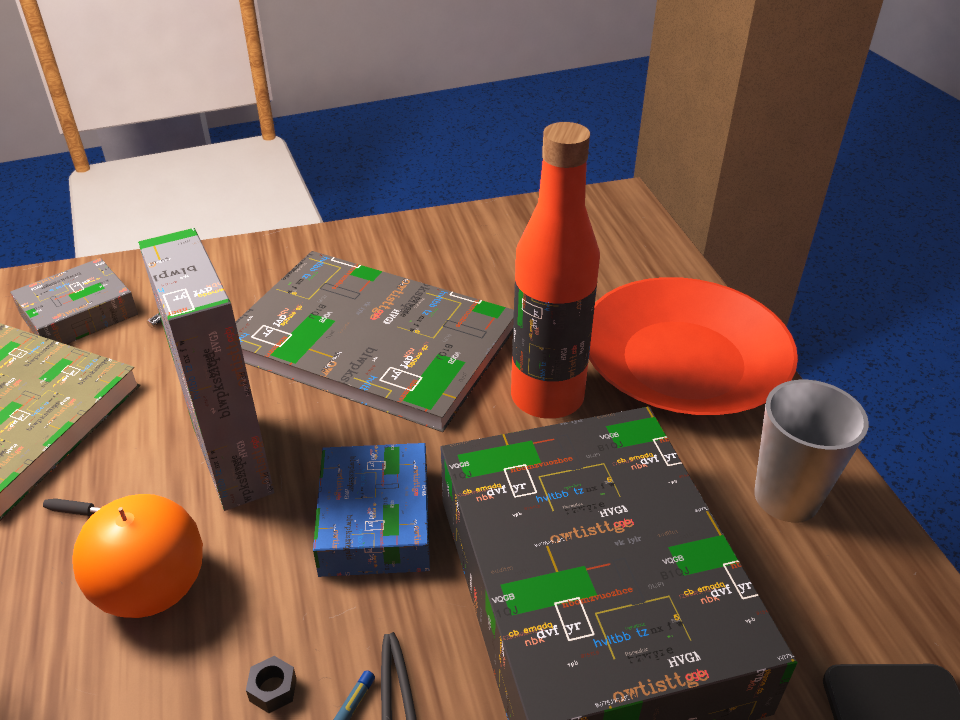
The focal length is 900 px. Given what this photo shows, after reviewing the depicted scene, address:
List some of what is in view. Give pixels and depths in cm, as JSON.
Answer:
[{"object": "cup", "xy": [798, 463], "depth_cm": 58.5}, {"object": "nut", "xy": [266, 673], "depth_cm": 53.7}]

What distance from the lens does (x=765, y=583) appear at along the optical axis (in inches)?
23.38

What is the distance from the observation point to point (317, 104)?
302.3cm

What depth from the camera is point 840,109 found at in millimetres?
1545

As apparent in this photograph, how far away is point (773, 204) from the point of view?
1.644 metres

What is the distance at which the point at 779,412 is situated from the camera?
62.5cm

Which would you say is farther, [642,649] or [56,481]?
[56,481]

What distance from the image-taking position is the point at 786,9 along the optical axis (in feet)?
4.567

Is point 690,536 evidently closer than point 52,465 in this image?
Yes

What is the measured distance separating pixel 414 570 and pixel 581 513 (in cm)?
12.2

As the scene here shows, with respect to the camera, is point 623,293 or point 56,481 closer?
point 56,481

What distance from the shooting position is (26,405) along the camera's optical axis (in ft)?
2.257

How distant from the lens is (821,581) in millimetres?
595

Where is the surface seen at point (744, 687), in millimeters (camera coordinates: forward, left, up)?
(489, -144, -179)

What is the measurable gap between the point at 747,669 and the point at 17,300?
2.158 ft

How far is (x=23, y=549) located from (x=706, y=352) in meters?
0.544

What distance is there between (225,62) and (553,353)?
54.84 inches

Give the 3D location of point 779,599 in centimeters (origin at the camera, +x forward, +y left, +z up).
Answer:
(58.5, -19.5, -15.6)
